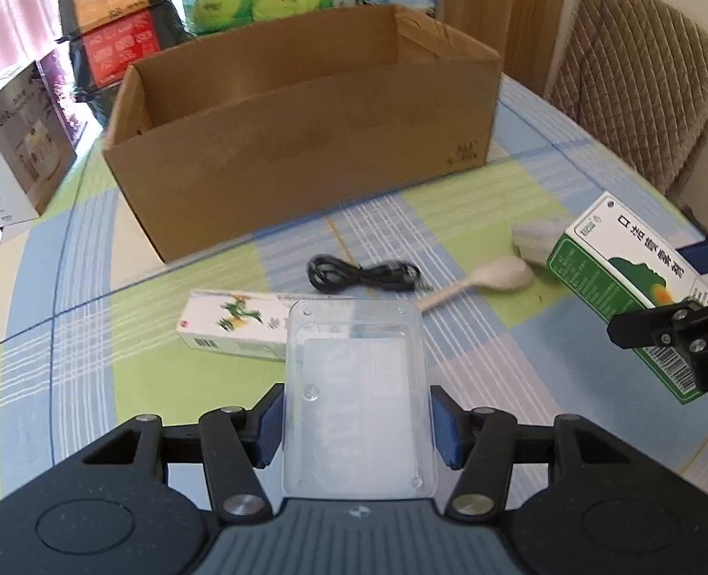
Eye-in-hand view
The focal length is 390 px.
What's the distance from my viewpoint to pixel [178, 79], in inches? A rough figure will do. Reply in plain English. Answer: Roughly 15 in from the viewpoint.
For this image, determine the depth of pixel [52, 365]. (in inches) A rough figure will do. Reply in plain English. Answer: Somewhere near 10 in.
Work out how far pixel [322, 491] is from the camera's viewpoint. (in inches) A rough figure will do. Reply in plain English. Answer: Roughly 4 in.
